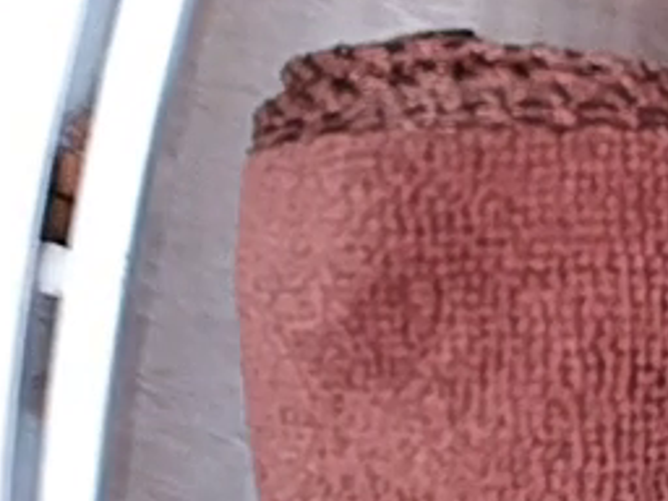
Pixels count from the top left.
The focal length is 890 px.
estimated 3D distance, point (452, 121) to point (45, 337) ... 8.2 centimetres
point (270, 444) z distance from camera ... 8.1 centimetres
point (452, 121) distance from viewpoint ... 7.5 centimetres
point (27, 228) camera depth ... 13.3 centimetres
